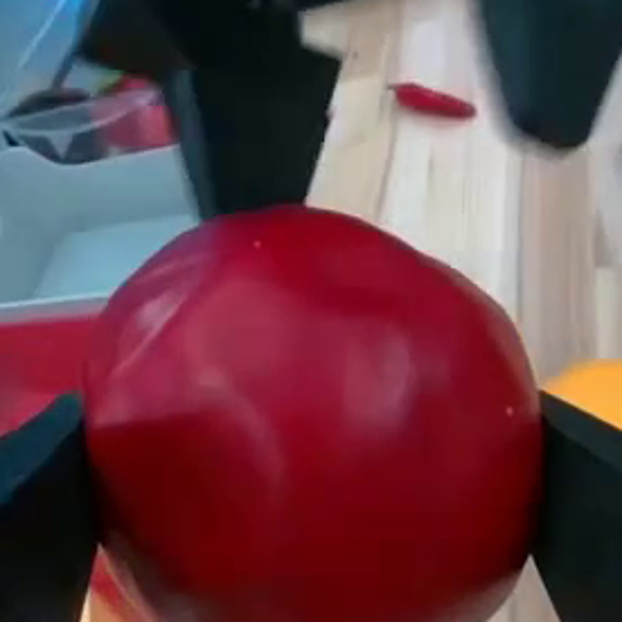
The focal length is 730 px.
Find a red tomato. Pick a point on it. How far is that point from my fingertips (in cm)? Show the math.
Where the fingertips would meet: at (309, 430), depth ≈ 11.0 cm
Red tomato: at (312, 406), depth ≈ 7.9 cm
Ahead = object depth - fingertip depth = 7.9 - 11.0 = -3.1 cm
Right of the fingertips ≈ -0.3 cm
Down from the fingertips ≈ -0.8 cm
Straight-line distance = sqrt(ahead^2 + right^2 + down^2) = sqrt((-3.1)^2 + (-0.3)^2 + (-0.8)^2) = 3.2 cm
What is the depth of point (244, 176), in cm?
15.4
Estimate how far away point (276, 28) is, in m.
0.17
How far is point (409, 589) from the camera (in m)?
0.08
